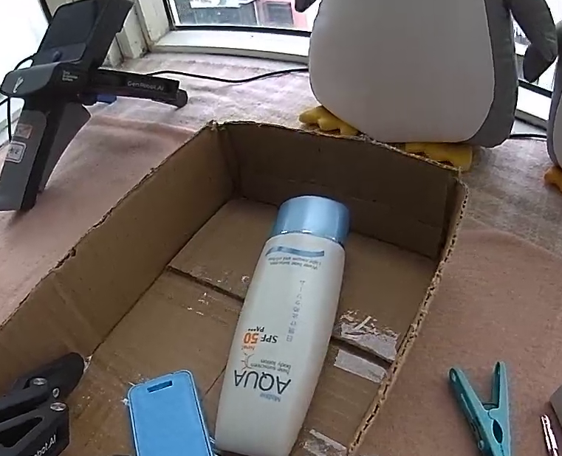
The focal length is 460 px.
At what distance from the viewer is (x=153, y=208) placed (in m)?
0.269

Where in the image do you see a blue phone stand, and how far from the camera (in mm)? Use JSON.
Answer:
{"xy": [172, 445], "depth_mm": 190}

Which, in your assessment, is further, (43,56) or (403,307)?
(43,56)

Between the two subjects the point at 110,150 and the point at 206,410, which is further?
the point at 110,150

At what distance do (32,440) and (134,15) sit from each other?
585mm

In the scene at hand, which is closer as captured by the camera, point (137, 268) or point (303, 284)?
point (303, 284)

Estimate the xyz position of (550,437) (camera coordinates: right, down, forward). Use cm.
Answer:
(14.0, 9.4, 18.4)

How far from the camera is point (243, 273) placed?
273 mm

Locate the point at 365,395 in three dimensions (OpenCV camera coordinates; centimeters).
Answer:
(4.2, 8.0, 21.0)

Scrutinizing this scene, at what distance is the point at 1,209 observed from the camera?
0.346m

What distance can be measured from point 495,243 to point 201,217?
0.649 ft

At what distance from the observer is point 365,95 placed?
1.155 ft

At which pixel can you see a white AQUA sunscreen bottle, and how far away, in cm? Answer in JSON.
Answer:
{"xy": [286, 345], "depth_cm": 20.4}

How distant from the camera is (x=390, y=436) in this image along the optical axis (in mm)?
197

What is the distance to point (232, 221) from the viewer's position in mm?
310

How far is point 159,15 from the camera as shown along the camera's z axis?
588 millimetres

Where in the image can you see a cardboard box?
(419, 308)

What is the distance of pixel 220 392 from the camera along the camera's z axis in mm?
203

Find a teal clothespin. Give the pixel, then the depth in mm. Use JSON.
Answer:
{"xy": [480, 410], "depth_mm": 191}

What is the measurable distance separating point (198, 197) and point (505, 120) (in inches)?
9.66

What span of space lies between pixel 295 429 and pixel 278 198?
0.167 meters
